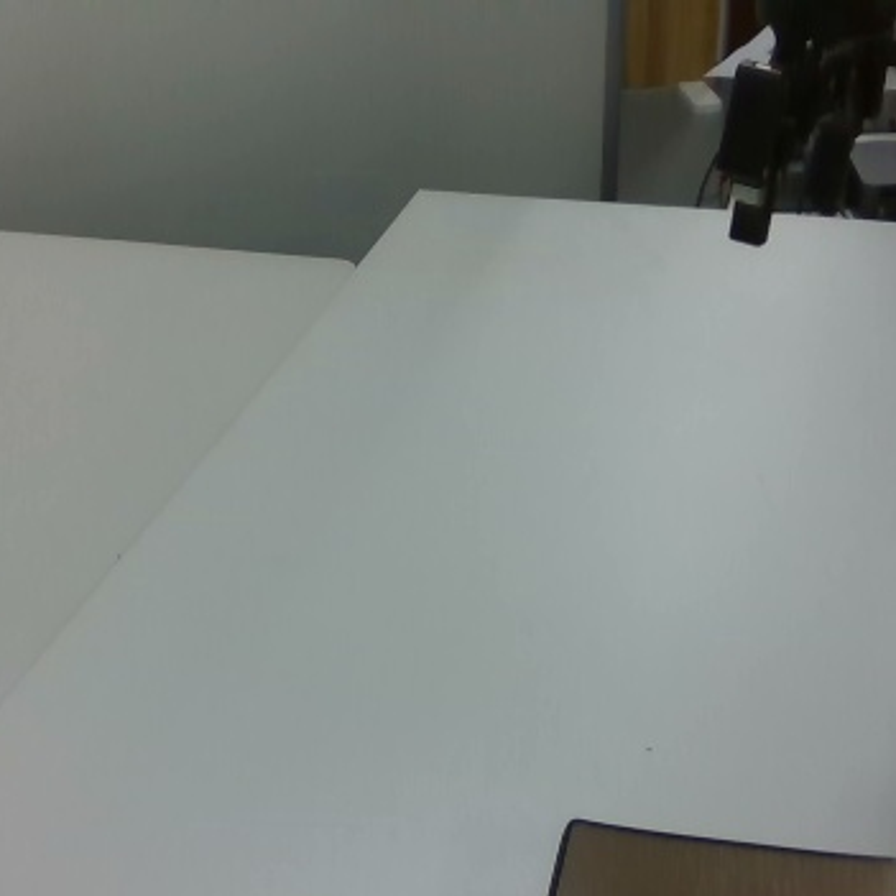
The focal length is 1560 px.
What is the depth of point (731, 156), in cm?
86.8
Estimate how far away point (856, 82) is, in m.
0.888
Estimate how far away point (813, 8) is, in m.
0.833
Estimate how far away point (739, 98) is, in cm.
84.8
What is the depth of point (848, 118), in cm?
91.6
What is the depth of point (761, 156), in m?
0.853
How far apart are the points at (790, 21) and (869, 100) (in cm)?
11.8
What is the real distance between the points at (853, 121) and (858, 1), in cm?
9.9
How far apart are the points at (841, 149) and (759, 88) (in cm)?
12.7
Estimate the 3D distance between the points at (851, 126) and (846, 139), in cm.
1.5
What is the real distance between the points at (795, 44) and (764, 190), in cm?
7.9
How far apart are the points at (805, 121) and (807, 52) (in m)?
0.037
